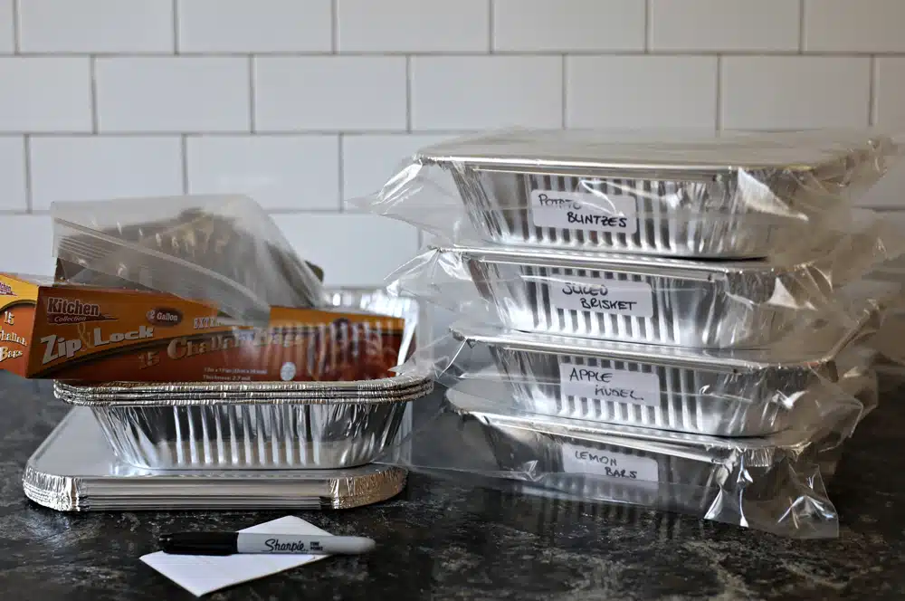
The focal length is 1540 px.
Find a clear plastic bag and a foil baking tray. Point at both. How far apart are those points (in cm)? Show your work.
Clear plastic bag: at (635, 462), depth ≈ 107.5 cm
Foil baking tray: at (657, 188), depth ≈ 100.2 cm
Gap in the image plane ≈ 18.6 cm
Depth gap = 107.5 - 100.2 = 7.3 cm
Distance = √(gap in the image plane² + depth gap²) = √(18.6² + 7.3²) = 20.0 cm
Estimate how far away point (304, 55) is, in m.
1.48
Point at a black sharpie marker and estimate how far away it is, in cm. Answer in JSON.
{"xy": [260, 543], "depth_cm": 100.4}
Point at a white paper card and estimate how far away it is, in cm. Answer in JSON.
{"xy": [585, 211], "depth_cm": 103.1}
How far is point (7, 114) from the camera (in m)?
1.51
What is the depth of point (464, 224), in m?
1.11
